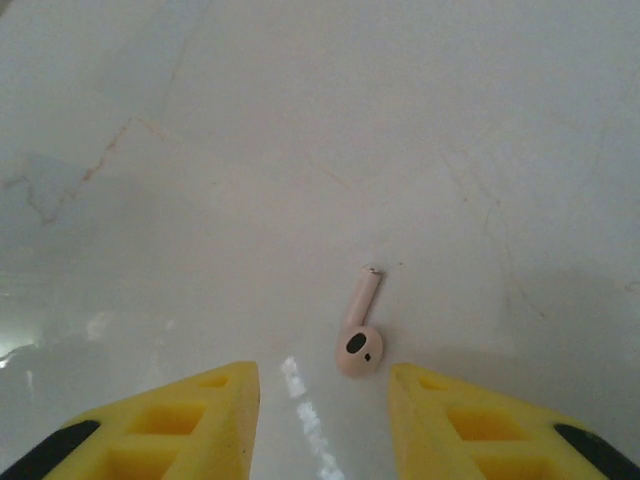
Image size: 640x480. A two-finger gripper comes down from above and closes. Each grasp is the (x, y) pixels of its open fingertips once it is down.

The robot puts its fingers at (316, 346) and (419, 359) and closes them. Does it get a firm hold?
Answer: Yes

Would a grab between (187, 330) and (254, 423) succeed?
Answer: No

